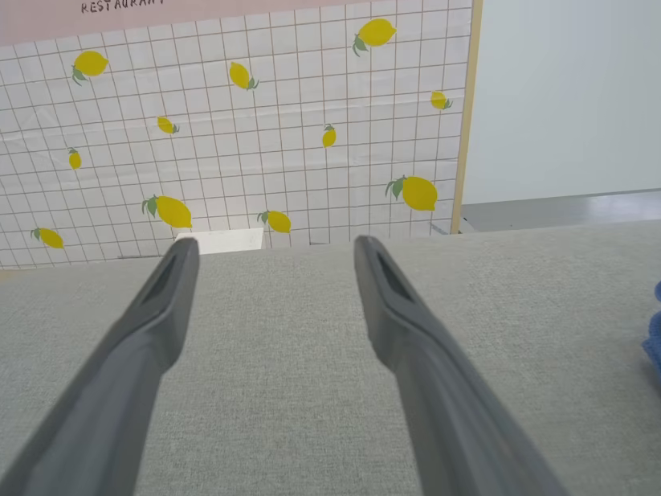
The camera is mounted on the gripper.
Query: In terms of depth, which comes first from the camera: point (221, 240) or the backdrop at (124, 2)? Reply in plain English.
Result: The backdrop at (124, 2) is nearer.
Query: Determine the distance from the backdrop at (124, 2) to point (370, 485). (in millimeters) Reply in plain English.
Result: Around 873 mm, point to point.
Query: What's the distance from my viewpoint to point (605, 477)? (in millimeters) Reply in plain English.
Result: Its depth is about 224 mm.
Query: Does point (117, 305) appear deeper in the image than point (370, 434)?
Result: yes
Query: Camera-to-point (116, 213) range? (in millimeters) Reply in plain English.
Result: Roughly 901 mm from the viewpoint.
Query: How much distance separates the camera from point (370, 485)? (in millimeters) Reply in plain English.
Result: It's about 216 mm away.
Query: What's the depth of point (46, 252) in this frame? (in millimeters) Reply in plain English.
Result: Close to 932 mm.
